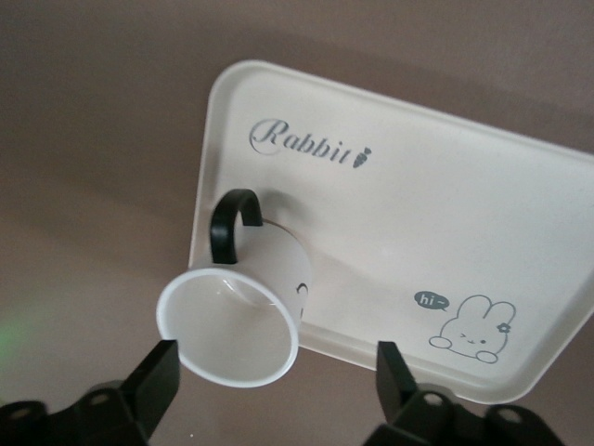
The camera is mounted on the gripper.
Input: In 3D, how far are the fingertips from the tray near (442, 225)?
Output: Straight-line range from the fingertips to the tray: 165mm.
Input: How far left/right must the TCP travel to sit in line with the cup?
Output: For the fingers to line up with the cup, the hand should shift 46mm to the left.
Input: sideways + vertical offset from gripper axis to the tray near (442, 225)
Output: The sideways and vertical offset from the gripper's axis to the tray near (442, 225) is 115mm to the right and 54mm up.
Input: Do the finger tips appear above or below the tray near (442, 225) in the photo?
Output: In the photo, the finger tips are below the tray near (442, 225).
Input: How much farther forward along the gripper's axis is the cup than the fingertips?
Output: To be level with the cup, the gripper must still advance 135mm.
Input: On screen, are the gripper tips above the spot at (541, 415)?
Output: Yes.
